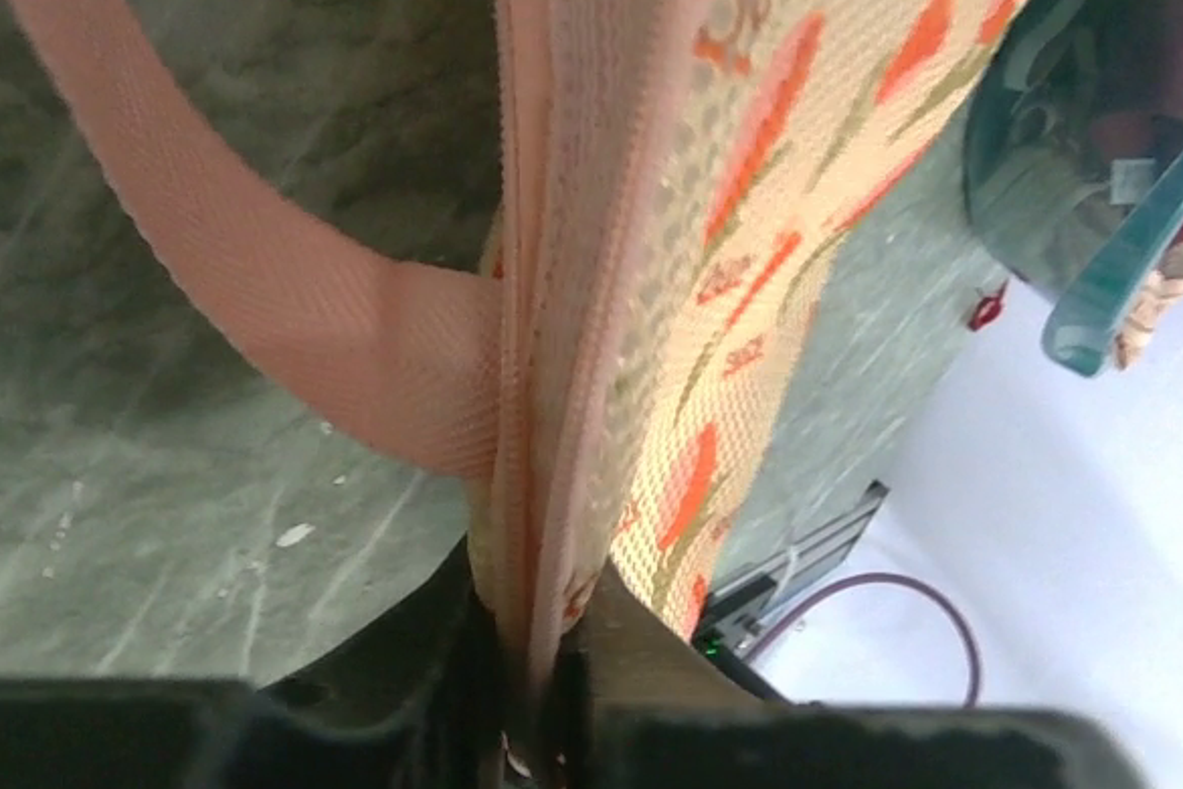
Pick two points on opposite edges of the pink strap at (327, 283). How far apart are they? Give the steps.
Real size: about 7.1 cm
Opposite edges: (14, 15), (497, 428)
Apparent size = sqrt((497 - 14)^2 + (428 - 15)^2) = 635 px
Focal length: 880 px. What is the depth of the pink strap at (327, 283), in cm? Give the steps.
Distance from the camera = focal length * real size / apparent size = 880 * 7.1 / 635 = 9.8 cm
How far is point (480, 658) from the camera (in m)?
0.085
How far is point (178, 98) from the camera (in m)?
0.104
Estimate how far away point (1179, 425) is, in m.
0.549
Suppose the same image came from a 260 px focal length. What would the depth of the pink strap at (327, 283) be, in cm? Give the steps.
Distance from the camera = focal length * real size / apparent size = 260 * 7.1 / 635 = 2.9 cm
